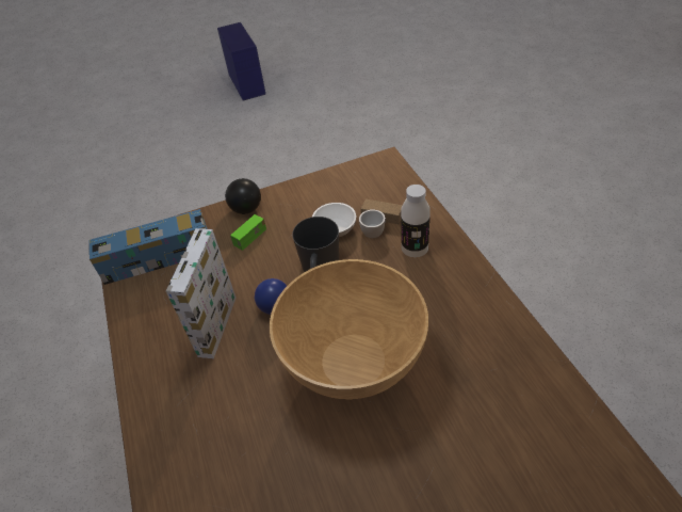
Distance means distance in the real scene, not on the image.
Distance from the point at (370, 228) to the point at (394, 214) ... 2.3 inches
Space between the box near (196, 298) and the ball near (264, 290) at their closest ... 1.7 inches
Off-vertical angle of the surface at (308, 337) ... 39°
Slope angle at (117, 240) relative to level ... 0°
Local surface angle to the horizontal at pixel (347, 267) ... 81°
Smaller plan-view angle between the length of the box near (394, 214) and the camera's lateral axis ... 19°
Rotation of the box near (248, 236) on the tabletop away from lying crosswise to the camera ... 53°
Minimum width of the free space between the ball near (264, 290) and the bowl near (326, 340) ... 2.0 inches
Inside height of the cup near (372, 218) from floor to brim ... 1.2 inches
